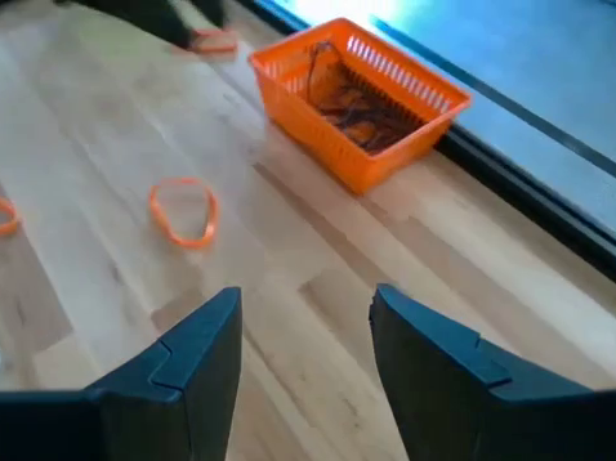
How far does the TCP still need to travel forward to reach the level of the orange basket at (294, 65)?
0.309 metres more.
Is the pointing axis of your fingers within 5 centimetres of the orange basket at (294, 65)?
Nope.
